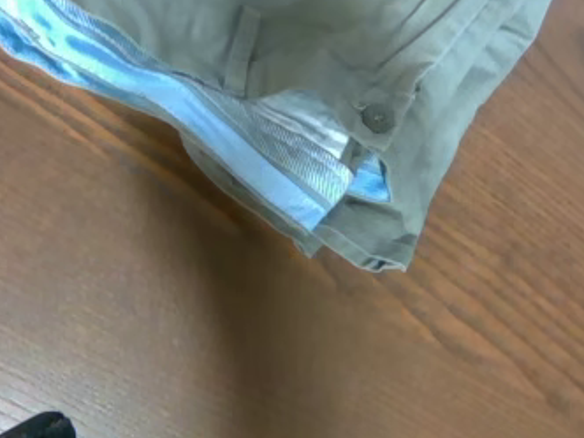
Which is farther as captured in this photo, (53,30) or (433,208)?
(433,208)

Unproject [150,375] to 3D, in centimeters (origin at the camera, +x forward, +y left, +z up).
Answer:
(28.9, 6.9, -7.8)

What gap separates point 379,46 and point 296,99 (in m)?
0.058

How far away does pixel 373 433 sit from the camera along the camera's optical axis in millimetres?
315

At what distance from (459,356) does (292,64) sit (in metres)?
0.196

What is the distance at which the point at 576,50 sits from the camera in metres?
0.401

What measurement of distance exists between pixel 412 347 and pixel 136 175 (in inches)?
7.14

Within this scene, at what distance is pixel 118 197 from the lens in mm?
298

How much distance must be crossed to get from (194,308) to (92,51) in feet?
0.428

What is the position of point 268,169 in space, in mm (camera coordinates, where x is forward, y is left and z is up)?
(280, 11, 24)

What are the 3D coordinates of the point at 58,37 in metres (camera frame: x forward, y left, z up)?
(0.252, 0.097, 0.076)

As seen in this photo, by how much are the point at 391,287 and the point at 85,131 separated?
0.607 feet

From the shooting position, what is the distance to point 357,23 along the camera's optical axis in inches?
12.17

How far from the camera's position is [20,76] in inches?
11.62

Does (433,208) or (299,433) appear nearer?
(299,433)

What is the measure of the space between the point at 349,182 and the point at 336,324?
0.082 metres

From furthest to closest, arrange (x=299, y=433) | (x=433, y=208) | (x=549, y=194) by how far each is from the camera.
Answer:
(x=549, y=194), (x=433, y=208), (x=299, y=433)

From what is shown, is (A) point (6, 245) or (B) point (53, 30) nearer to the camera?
(B) point (53, 30)

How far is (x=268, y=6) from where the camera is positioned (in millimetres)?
304

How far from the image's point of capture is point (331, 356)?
0.316m

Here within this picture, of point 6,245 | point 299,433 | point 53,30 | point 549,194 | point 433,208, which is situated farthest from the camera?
point 549,194

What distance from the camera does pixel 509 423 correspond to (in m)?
0.340

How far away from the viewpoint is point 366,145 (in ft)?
0.947
